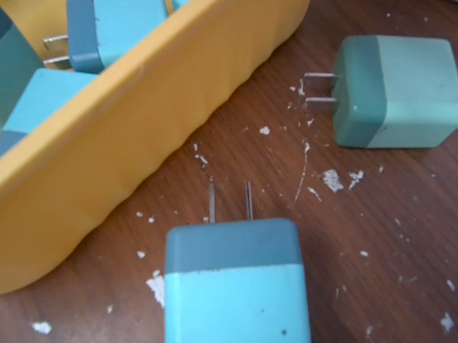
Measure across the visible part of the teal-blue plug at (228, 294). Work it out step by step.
Physical size: about 3.9 cm
Edges: (165, 299), (305, 289)
Apparent size = sqrt((305 - 165)^2 + (299 - 289)^2) = 140 px
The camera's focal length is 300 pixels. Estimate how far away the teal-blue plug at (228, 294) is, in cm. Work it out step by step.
Depth = focal length * physical size / apparent size = 300 * 3.9 / 140 = 8.4 cm
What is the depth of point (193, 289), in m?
0.09
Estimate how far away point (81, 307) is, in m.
0.13
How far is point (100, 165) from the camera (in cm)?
10.5
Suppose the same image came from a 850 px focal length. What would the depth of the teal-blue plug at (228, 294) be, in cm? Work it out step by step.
Depth = focal length * physical size / apparent size = 850 * 3.9 / 140 = 23.7 cm
